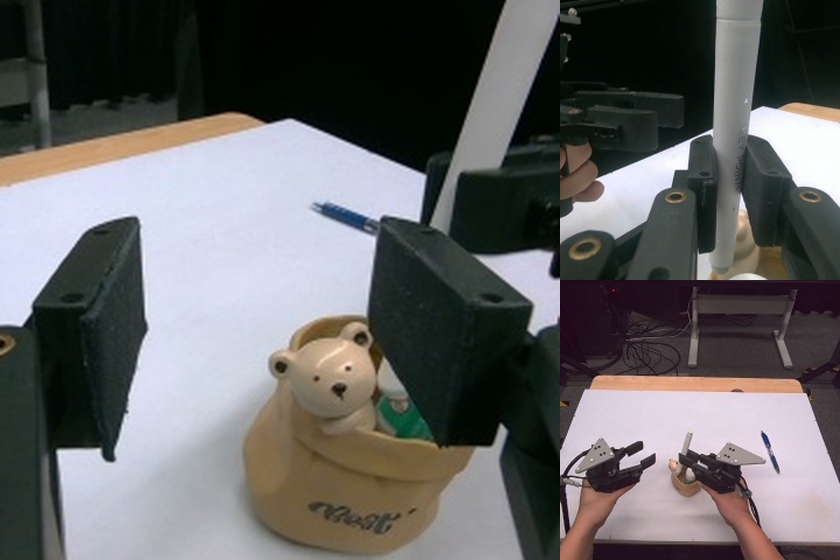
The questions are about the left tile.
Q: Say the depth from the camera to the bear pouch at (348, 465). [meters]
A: ~0.183 meters
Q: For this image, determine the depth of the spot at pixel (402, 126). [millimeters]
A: ~1058 millimeters
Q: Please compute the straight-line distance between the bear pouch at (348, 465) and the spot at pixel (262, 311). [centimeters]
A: ~17.0 centimeters
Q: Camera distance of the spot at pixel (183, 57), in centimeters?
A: ~152.8 centimeters
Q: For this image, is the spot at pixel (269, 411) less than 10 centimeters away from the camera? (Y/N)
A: N
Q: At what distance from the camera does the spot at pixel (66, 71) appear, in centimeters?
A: ~222.0 centimeters
